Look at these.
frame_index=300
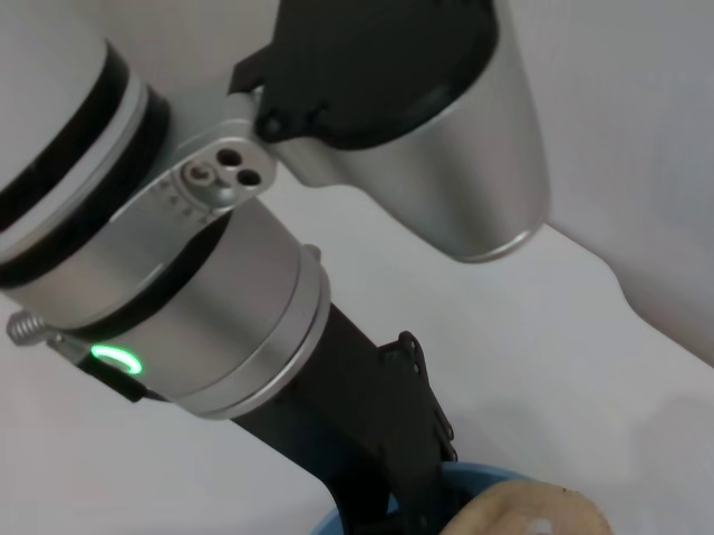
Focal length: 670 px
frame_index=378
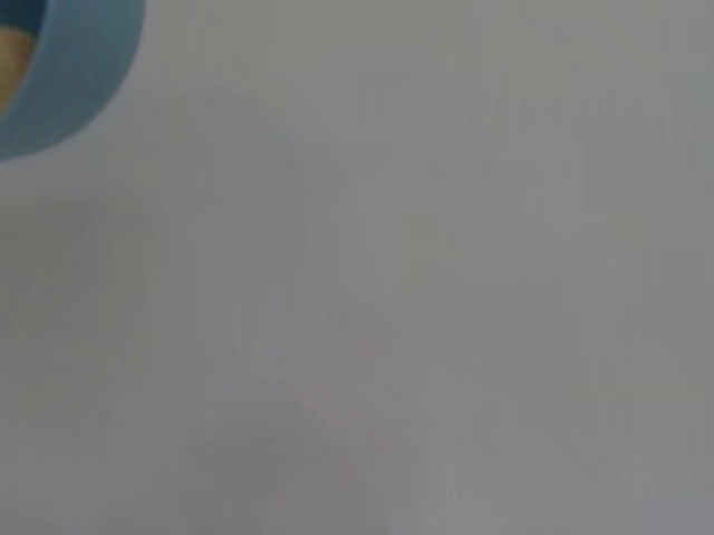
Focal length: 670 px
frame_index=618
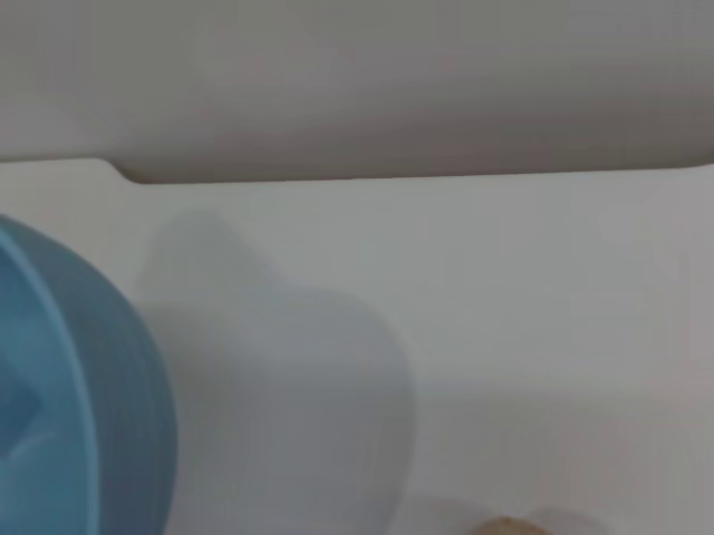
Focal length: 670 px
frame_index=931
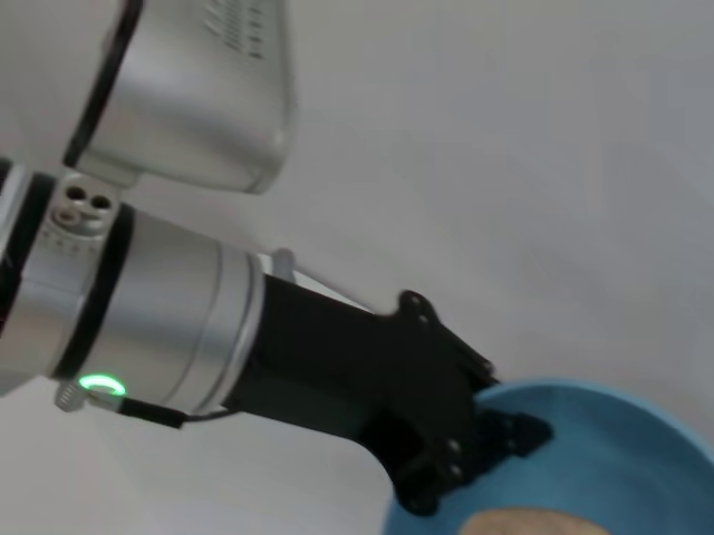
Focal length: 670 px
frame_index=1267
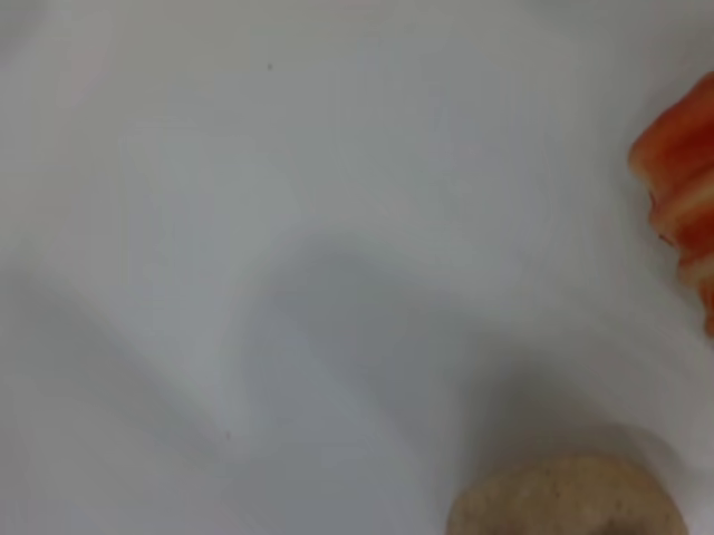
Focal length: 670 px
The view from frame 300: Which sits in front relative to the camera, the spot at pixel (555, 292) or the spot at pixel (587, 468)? spot at pixel (587, 468)
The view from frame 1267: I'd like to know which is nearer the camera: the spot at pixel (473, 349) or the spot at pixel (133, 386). spot at pixel (473, 349)
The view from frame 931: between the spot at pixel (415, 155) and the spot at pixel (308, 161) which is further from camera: spot at pixel (308, 161)
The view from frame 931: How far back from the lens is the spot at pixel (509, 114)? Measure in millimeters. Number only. 383
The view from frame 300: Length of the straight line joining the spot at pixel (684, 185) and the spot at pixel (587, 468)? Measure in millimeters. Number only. 169
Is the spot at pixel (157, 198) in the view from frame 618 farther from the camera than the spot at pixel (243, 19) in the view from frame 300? No
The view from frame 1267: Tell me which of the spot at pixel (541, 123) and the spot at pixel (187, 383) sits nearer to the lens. spot at pixel (541, 123)
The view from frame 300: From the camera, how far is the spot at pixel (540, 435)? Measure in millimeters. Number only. 398
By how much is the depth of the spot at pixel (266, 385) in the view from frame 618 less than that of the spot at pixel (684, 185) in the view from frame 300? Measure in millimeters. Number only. 87
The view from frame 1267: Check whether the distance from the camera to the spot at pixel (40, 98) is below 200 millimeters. No
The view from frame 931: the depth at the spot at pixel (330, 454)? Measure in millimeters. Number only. 517
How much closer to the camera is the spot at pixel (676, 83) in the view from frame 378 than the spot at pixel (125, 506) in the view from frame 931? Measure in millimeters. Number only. 119
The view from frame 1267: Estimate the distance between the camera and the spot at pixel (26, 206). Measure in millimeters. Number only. 278
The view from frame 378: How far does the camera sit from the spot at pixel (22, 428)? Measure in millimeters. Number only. 462
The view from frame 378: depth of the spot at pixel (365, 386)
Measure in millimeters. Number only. 440
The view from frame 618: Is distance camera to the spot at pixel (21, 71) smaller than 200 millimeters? No
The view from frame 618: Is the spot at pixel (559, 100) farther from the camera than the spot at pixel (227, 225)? No
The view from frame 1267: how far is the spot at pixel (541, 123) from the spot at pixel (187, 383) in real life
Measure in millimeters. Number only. 156
